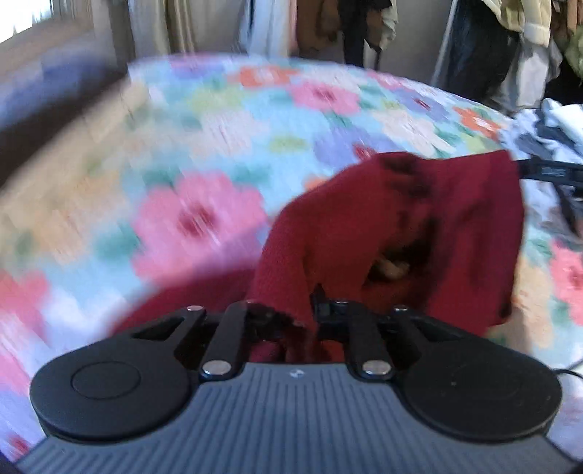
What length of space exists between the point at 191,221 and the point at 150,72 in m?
0.629

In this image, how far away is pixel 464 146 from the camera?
451 millimetres

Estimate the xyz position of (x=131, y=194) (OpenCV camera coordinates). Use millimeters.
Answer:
(-206, -44, 298)

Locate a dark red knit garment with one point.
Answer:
[418,233]

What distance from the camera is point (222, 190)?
31.2 cm

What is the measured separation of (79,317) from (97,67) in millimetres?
382

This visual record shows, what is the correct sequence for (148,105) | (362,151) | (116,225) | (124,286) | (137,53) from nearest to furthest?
(124,286), (116,225), (362,151), (148,105), (137,53)

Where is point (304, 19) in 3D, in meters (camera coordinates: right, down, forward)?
(0.034, -0.753, 0.769)

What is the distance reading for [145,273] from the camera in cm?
23.3

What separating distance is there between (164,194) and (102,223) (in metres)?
0.088

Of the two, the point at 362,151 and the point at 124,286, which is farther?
the point at 362,151

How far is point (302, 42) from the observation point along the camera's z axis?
0.837 m

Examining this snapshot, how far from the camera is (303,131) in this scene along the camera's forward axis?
0.405m

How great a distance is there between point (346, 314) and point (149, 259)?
22.1 centimetres

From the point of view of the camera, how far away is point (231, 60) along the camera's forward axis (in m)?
0.650

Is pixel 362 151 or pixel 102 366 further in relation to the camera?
pixel 362 151

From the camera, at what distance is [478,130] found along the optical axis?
52.1 centimetres

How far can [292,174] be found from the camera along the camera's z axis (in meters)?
0.338

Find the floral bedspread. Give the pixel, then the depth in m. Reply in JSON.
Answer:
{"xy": [218, 153], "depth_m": 0.358}
